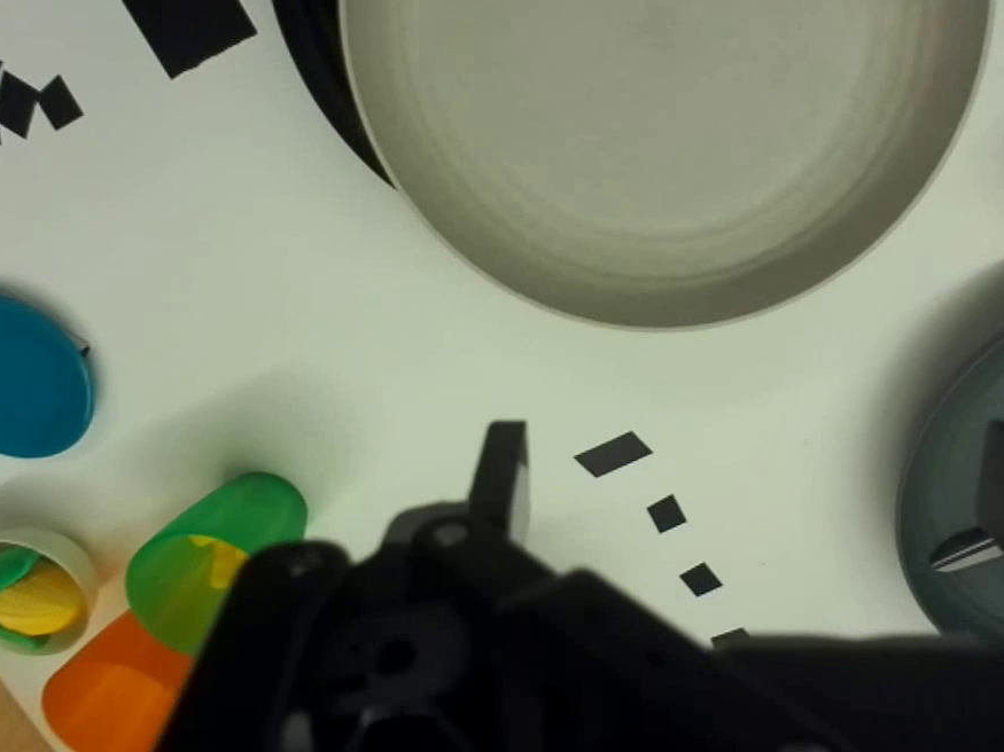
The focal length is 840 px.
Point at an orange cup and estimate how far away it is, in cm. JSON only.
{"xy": [111, 689], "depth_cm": 45.8}
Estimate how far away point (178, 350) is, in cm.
45.1
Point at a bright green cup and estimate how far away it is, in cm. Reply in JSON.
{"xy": [254, 510], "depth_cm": 44.1}
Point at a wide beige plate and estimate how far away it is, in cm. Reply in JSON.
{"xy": [652, 283], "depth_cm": 38.0}
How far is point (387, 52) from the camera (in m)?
0.352
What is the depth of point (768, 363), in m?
0.445
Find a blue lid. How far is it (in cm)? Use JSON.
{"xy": [6, 373], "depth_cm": 45.2}
